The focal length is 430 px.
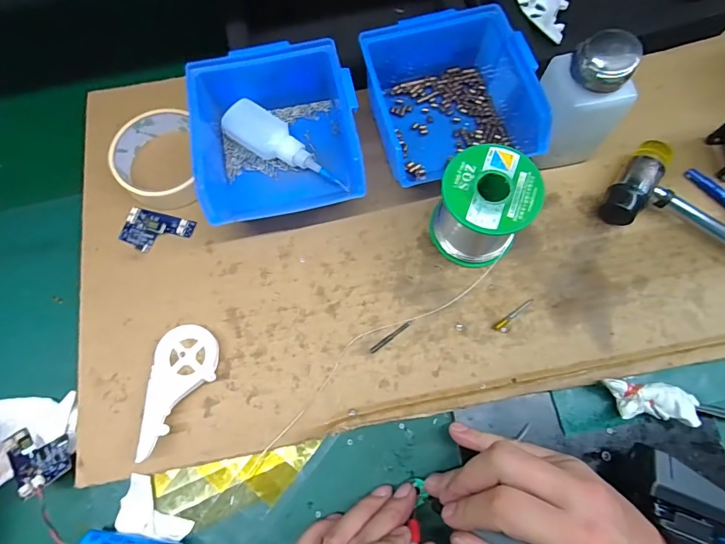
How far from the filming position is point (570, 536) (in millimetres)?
217

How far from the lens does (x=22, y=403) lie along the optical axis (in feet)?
1.086

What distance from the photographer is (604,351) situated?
32.4 centimetres

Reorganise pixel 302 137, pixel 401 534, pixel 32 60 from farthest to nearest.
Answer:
pixel 32 60 → pixel 302 137 → pixel 401 534

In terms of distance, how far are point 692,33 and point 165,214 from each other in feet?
1.672

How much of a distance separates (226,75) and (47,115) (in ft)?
0.649

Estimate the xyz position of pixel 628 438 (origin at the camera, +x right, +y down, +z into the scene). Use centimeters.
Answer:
(19.1, 12.0, 30.7)

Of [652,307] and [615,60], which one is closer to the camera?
[615,60]

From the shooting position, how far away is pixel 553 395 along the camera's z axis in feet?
1.052

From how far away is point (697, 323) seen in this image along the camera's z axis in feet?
1.071

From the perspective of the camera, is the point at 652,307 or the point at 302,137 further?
the point at 302,137

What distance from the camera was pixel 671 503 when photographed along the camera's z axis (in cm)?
26.9

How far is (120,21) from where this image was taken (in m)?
0.866

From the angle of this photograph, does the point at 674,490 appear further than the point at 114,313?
No

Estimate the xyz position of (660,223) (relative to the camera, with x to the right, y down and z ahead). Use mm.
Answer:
(246, -40, 352)

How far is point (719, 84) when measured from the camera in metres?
0.399

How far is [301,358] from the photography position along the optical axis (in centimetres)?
32.9

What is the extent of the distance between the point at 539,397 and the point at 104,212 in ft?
1.263

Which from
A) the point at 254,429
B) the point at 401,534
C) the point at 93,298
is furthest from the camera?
the point at 93,298

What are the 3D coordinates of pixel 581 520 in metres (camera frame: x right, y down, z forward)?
(0.114, 0.129, 0.222)

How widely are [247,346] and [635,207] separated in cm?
32.2

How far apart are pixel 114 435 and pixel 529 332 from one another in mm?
319

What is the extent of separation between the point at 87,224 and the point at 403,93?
11.86 inches
